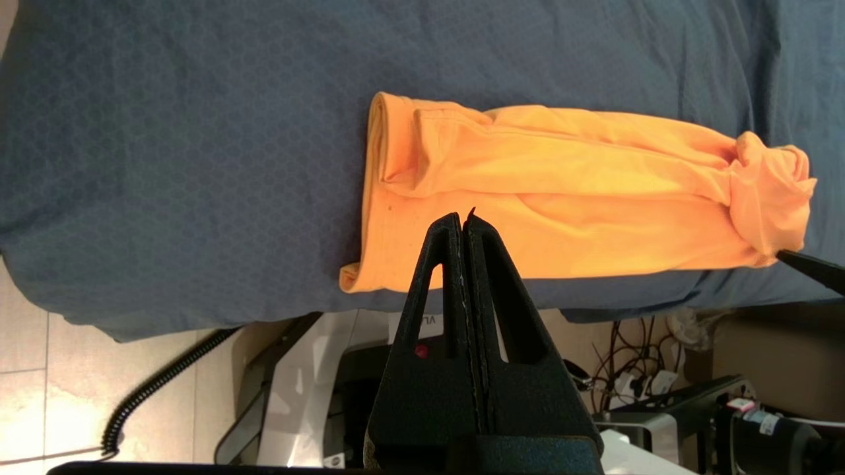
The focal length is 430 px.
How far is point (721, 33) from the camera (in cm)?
46.3
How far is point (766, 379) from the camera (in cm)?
114.6
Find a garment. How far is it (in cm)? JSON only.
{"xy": [614, 193], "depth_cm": 36.4}
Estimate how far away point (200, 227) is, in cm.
23.8
